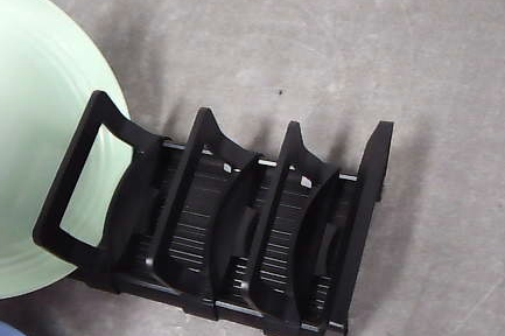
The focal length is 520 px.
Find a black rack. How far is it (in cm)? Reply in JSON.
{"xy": [222, 232], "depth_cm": 33.6}
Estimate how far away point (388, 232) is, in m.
0.34
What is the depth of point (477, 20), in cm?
38.4
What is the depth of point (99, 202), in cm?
36.2
